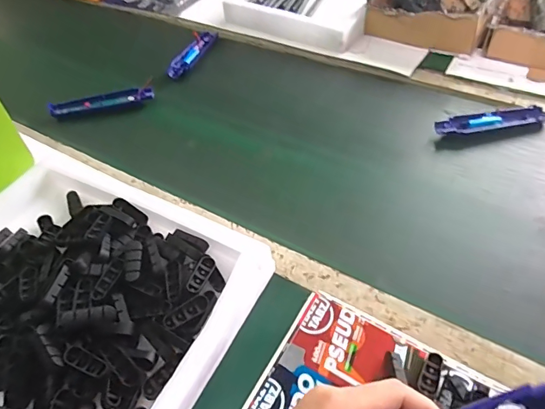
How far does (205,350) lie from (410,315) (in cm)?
21.6

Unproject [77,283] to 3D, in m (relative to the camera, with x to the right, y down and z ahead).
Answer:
(-0.202, 0.081, 0.440)

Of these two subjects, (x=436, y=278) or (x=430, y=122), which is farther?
(x=430, y=122)

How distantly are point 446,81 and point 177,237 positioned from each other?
542mm

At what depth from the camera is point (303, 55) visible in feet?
2.678

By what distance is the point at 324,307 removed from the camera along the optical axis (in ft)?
1.453

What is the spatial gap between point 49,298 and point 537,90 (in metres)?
0.760

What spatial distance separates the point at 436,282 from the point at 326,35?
0.513 metres

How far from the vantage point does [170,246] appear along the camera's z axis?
1.546 feet

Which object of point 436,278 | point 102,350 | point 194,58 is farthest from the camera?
point 194,58

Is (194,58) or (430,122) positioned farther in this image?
(194,58)

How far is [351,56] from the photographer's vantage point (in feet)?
2.638

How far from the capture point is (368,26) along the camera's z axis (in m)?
0.821

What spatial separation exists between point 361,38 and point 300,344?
0.633m

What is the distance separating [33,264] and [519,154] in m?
0.650

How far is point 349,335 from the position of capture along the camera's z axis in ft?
1.395

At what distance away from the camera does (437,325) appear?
446mm

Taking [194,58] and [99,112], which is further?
[194,58]

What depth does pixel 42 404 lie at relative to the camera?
37.3 cm

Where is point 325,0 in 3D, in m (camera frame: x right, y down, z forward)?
(0.115, -0.446, 0.930)

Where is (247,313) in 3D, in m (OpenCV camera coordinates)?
(-0.026, 0.116, 0.456)

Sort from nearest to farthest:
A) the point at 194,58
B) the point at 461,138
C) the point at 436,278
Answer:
the point at 436,278
the point at 461,138
the point at 194,58

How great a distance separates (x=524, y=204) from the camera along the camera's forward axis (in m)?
0.557
